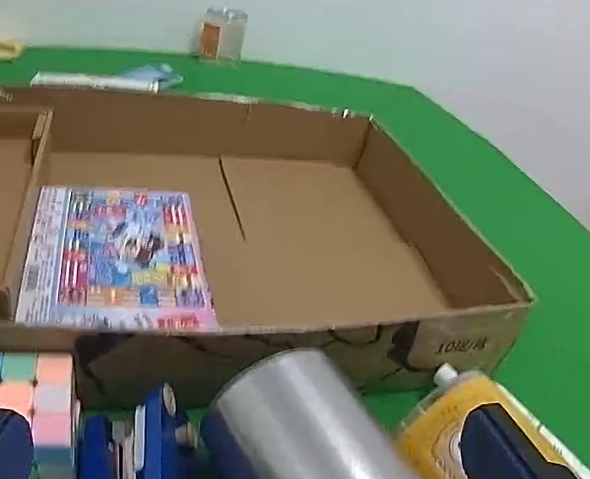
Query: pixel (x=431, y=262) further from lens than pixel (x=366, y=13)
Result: no
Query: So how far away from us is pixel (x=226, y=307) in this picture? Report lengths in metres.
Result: 0.373
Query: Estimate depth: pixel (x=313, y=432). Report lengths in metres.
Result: 0.206
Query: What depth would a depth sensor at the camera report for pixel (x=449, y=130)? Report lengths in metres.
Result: 0.926
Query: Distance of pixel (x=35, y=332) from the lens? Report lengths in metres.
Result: 0.224
